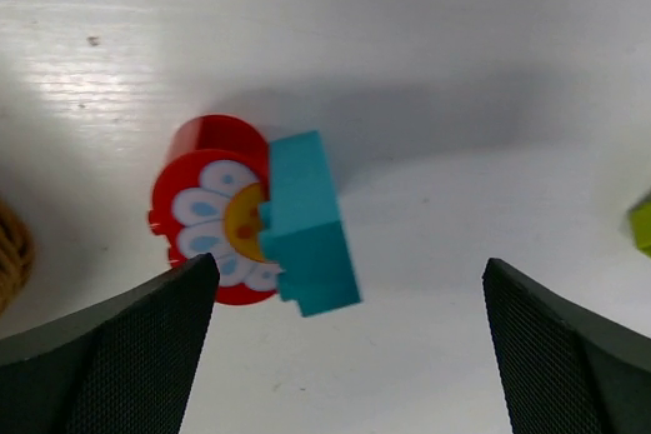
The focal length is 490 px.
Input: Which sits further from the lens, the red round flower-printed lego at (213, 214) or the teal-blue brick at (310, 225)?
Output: red round flower-printed lego
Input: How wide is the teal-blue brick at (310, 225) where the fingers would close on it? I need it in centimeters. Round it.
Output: 2
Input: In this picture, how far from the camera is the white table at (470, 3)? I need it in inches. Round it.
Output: 7
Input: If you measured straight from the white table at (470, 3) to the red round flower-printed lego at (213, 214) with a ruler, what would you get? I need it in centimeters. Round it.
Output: 11
